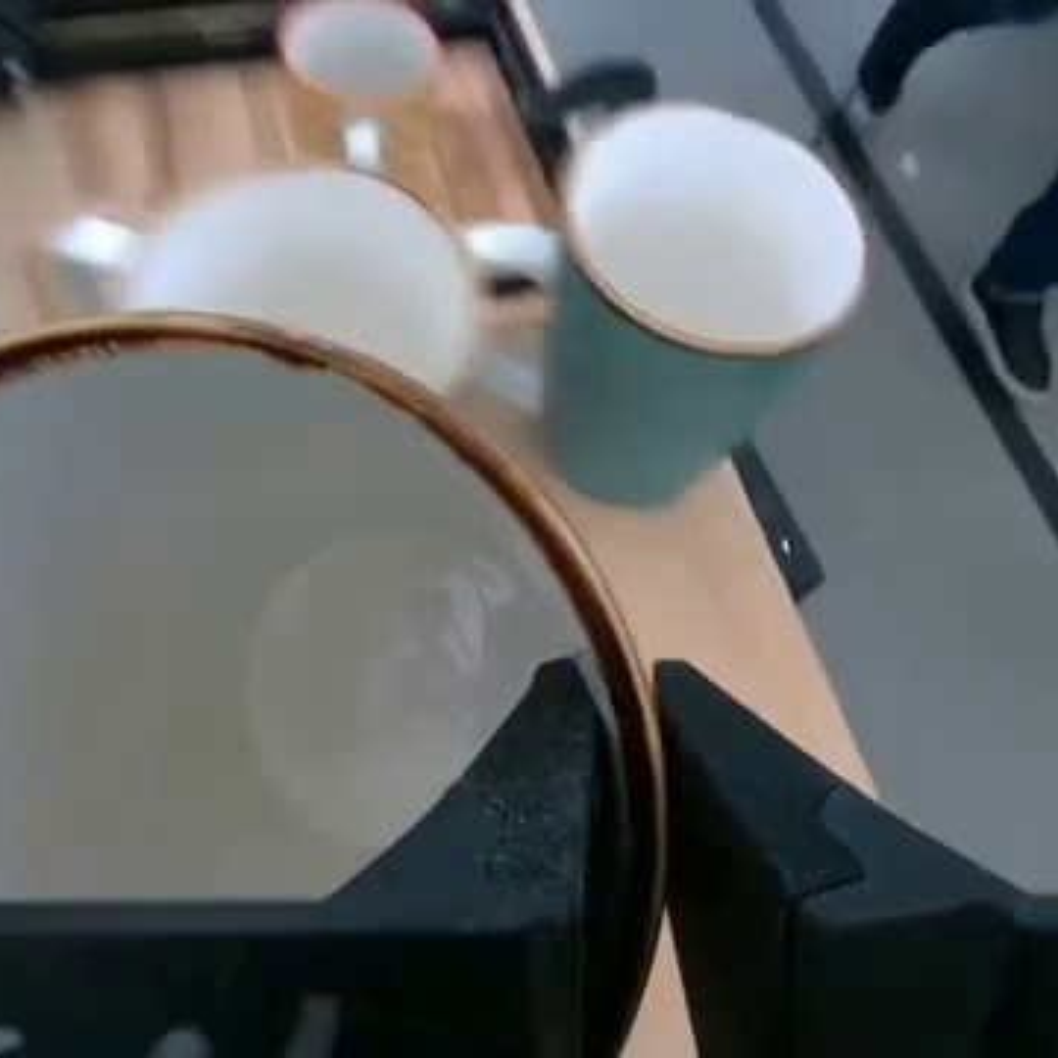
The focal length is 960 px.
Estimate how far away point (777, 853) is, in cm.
6.4
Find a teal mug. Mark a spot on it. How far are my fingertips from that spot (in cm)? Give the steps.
Where the fingertips would meet: at (625, 696), depth ~ 10.9 cm
Teal mug: at (697, 265), depth ~ 29.0 cm
Ahead = object depth - fingertip depth = 29.0 - 10.9 = 18.1 cm
Right of the fingertips ~ 4.0 cm
Down from the fingertips ~ -10.0 cm
Straight-line distance = sqrt(ahead**2 + right**2 + down**2) = sqrt(18.1**2 + 4.0**2 + (-10.0)**2) = 21.1 cm
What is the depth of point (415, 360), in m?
0.26
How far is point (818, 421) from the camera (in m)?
1.58
